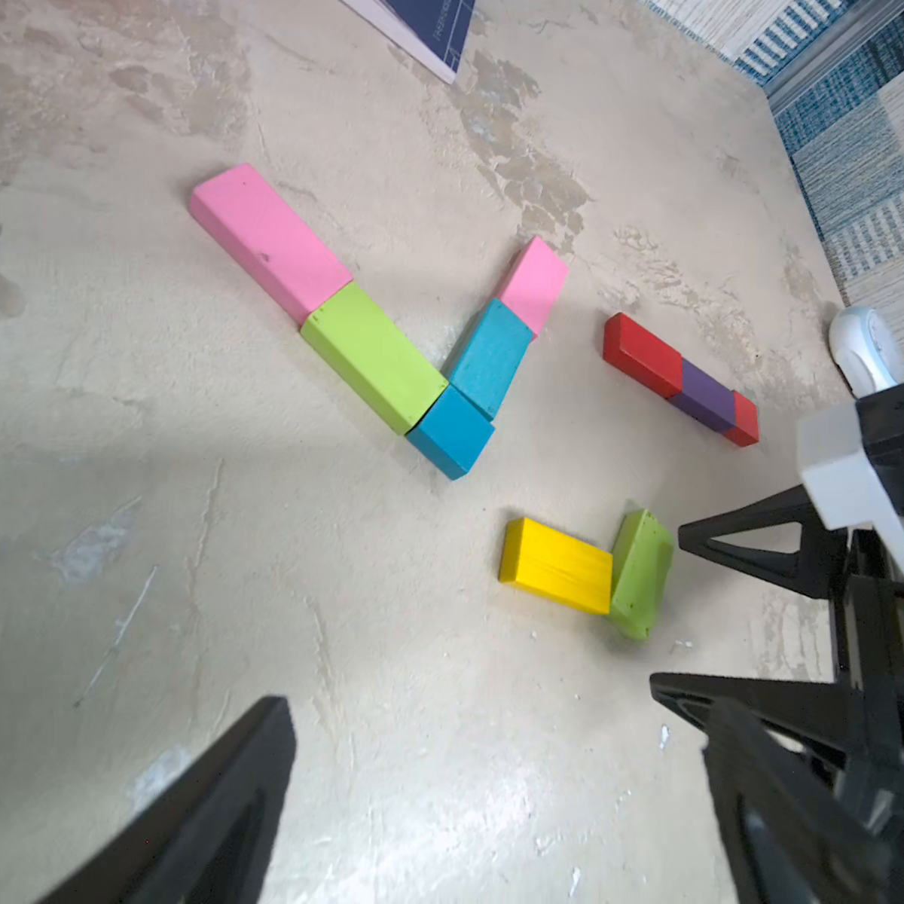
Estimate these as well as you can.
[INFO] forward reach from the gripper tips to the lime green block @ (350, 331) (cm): 14.6
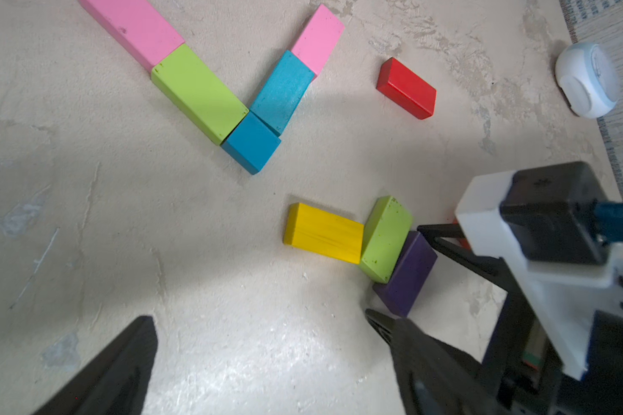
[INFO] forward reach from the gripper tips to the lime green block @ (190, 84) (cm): 12.5
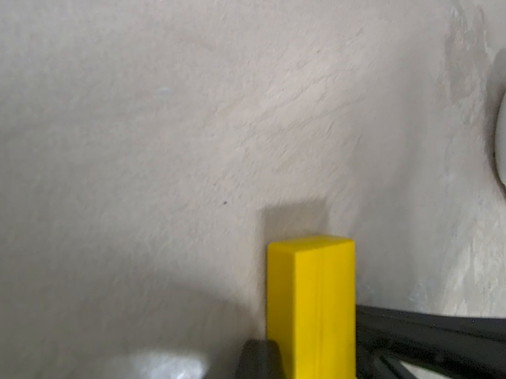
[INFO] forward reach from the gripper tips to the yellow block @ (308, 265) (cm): 0.7
